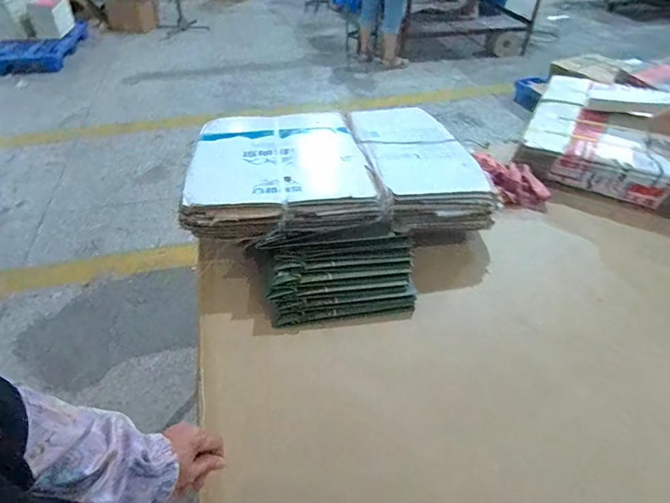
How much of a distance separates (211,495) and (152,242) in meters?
1.772

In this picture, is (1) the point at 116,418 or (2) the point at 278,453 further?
(2) the point at 278,453

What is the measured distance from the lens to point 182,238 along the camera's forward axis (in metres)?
2.158

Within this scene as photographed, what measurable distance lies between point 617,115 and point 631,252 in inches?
19.34

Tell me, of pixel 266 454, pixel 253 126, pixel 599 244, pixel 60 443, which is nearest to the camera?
pixel 60 443

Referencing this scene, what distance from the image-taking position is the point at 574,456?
0.618 m

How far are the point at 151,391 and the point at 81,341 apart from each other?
0.379 metres

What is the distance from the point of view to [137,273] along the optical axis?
1.911m

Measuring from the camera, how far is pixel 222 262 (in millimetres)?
855

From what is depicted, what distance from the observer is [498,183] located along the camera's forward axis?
107.6 cm

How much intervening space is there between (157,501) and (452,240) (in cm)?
71.1

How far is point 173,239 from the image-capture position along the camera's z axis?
215.4 centimetres

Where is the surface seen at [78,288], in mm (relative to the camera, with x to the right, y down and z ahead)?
(-1158, 167, 1828)

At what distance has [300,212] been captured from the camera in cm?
80.0

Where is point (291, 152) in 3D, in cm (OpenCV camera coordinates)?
(-10.4, -23.3, 97.7)

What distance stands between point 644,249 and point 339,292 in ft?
2.230

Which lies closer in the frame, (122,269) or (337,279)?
(337,279)

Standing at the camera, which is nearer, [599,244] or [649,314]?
[649,314]

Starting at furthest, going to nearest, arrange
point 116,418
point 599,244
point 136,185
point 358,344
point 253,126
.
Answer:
point 136,185 → point 253,126 → point 599,244 → point 358,344 → point 116,418

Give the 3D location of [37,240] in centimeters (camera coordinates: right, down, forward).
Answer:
(-164.0, -5.8, 222.7)

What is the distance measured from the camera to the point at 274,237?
0.797 metres

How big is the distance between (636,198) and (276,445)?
1.038 meters

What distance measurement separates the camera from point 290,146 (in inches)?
39.32
